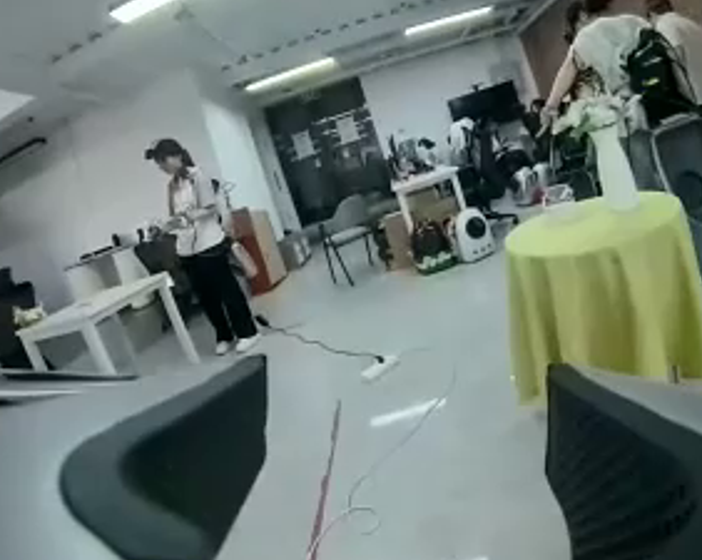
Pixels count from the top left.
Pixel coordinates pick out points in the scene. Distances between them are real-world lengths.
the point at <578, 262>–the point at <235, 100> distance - 5.11 meters
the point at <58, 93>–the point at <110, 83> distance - 0.59 meters
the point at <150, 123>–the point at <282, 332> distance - 2.94 meters
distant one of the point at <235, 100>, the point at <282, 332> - the point at <235, 100>
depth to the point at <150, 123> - 3.91 meters
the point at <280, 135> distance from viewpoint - 4.63 meters
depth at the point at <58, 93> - 3.27 meters
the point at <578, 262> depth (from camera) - 0.75 meters
